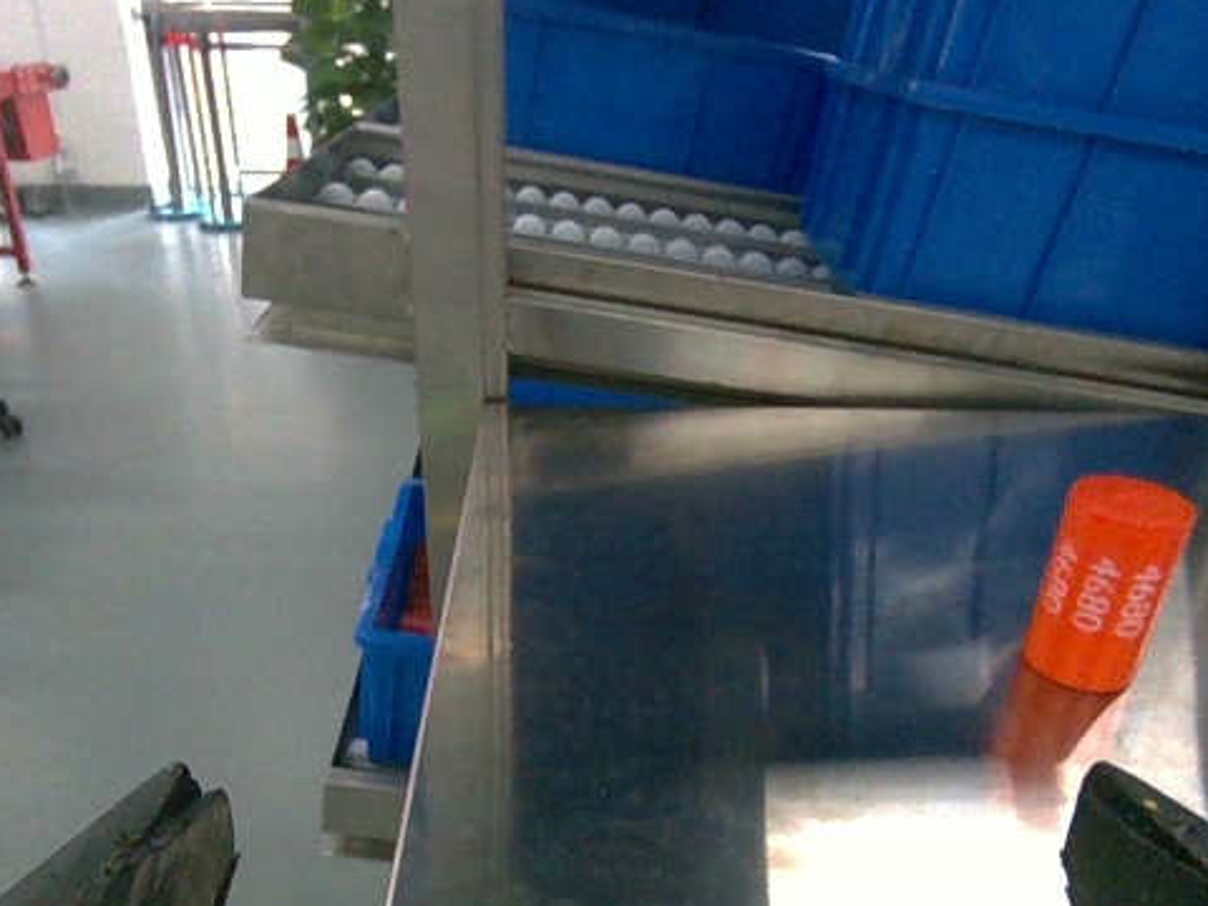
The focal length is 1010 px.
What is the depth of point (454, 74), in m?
0.62
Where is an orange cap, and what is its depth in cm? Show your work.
Pixel: (1123, 524)
Opposite edges: (1072, 684), (1140, 481)
Size in the image = sqrt((1140 - 1072)^2 + (684 - 481)^2) = 214 px
Physical size ≈ 9.1 cm
Depth = focal length * physical size / size in the image = 1010 * 9.1 / 214 = 42.9 cm
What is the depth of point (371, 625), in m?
0.99
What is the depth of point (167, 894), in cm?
8.6
